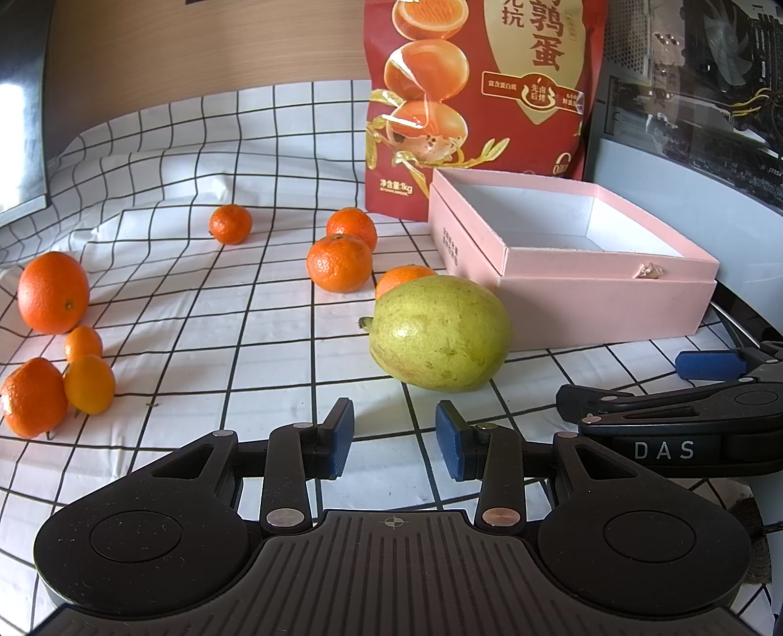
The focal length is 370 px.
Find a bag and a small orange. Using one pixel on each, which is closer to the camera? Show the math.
Bag: at (490, 84), depth ≈ 30.1 cm
Small orange: at (338, 259), depth ≈ 24.5 cm
Compare the depths: 24.5 < 30.1
Closer to the camera: small orange
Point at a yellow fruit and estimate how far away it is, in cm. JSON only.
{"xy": [88, 376], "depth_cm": 14.9}
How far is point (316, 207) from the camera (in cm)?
39.8
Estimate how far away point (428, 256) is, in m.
0.324
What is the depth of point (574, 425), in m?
0.168
